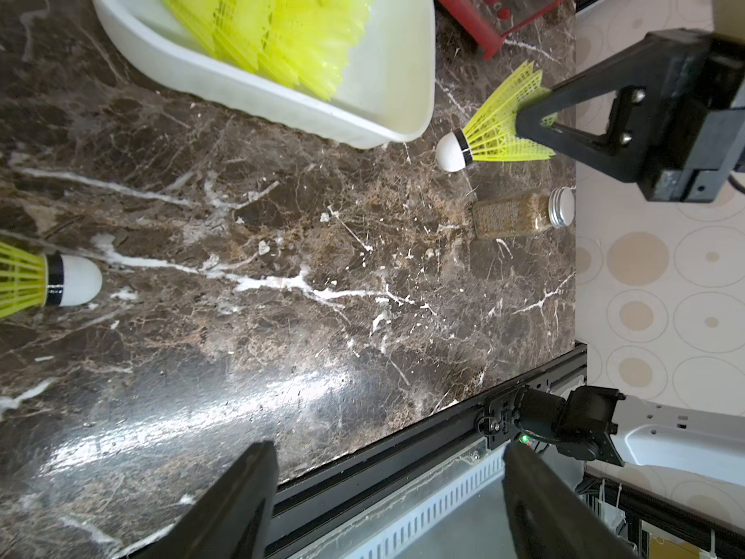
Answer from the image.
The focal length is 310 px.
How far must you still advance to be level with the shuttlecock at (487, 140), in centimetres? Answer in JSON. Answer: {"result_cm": 17.7}
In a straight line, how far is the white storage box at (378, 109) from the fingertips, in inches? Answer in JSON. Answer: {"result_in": 12.5}
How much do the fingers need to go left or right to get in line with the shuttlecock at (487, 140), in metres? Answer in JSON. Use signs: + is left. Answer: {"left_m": -0.071}
